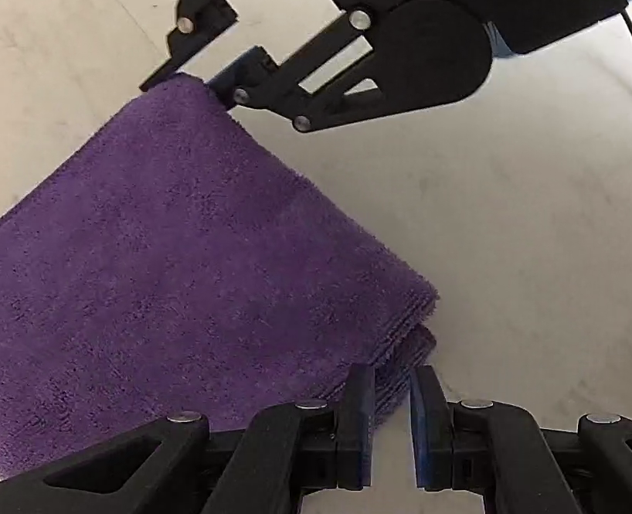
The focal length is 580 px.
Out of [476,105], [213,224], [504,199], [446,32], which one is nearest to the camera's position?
[446,32]

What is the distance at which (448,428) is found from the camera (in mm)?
103

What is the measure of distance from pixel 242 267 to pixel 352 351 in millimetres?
48

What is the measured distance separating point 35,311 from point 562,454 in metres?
0.178

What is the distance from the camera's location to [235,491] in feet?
0.246

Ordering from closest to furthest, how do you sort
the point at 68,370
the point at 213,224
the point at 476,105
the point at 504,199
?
1. the point at 68,370
2. the point at 213,224
3. the point at 504,199
4. the point at 476,105

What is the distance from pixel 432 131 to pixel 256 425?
7.47 inches

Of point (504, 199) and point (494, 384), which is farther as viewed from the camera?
point (504, 199)

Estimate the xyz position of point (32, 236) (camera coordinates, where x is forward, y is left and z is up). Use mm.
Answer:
(205, 111, 7)

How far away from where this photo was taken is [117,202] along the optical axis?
20.9cm

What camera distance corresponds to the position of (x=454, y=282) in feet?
0.709

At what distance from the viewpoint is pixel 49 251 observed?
0.202 meters

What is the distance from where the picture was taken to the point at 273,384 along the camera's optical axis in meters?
0.179

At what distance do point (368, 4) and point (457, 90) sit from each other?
1.55 inches

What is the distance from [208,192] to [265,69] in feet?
0.161

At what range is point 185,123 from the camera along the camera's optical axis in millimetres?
216

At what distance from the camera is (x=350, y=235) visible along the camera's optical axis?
0.651 feet

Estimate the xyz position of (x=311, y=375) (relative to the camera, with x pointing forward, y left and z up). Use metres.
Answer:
(0.179, 0.002, -0.037)

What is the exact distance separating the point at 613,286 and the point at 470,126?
0.099 metres

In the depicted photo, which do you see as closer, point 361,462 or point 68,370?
point 361,462

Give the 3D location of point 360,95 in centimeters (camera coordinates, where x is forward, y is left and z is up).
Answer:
(19.4, -1.5, 5.6)

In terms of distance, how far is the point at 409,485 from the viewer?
17.8 centimetres

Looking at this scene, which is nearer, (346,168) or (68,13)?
(346,168)
